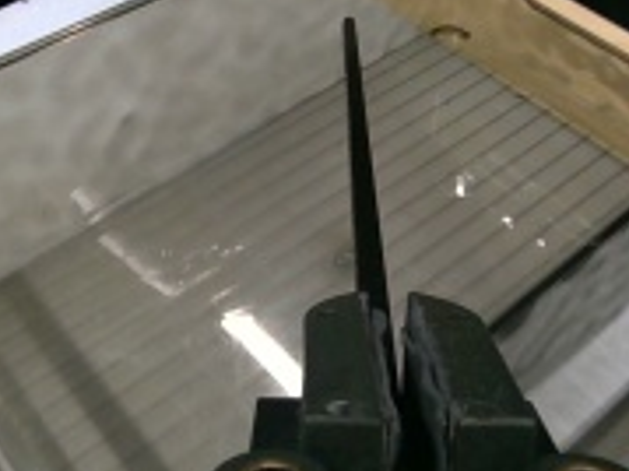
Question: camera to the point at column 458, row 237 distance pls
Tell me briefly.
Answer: The point at column 458, row 237 is at a depth of 0.275 m.

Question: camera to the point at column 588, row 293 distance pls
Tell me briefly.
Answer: The point at column 588, row 293 is at a depth of 0.201 m.

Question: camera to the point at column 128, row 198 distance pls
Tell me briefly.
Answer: The point at column 128, row 198 is at a depth of 0.286 m.

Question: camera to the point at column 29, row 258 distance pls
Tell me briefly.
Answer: The point at column 29, row 258 is at a depth of 0.270 m.

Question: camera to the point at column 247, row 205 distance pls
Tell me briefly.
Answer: The point at column 247, row 205 is at a depth of 0.285 m.

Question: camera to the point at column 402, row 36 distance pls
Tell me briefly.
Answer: The point at column 402, row 36 is at a depth of 0.341 m.

